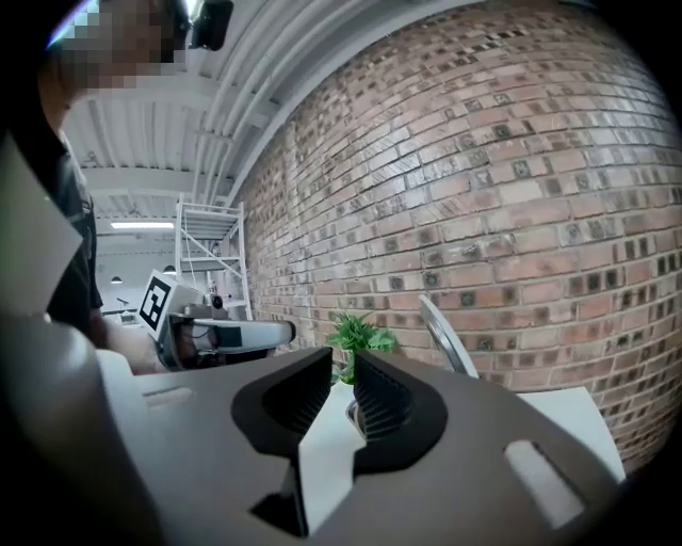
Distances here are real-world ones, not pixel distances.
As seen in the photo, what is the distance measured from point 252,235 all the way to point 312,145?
0.943 m

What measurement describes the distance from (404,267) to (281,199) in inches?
33.05

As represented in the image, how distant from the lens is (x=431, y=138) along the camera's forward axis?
0.357 meters

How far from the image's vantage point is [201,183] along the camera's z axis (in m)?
1.834

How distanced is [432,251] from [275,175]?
3.599ft

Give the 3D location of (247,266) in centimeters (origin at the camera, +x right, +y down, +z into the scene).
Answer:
(-91.4, -6.0, 141.9)

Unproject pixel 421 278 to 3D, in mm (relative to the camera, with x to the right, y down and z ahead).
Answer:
(222, 19, 427)

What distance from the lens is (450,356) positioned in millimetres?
99

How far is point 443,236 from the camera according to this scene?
1.241 feet

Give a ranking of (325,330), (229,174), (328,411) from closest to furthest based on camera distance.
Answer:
(328,411), (325,330), (229,174)

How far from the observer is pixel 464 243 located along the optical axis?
1.134 feet

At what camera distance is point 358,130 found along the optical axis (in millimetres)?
517

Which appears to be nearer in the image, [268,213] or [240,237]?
[268,213]

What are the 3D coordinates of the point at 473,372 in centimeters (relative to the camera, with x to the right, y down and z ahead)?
(10.8, 8.3, 9.8)

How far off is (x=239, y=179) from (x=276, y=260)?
155.4 centimetres

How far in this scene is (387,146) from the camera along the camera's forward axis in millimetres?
452

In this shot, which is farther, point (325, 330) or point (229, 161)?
point (229, 161)

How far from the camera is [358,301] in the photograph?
58.0 centimetres

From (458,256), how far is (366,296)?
1.046ft

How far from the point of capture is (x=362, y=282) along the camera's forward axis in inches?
22.17

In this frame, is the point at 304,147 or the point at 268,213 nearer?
the point at 304,147

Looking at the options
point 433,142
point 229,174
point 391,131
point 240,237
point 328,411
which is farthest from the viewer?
point 229,174

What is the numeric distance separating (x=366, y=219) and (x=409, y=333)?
399mm
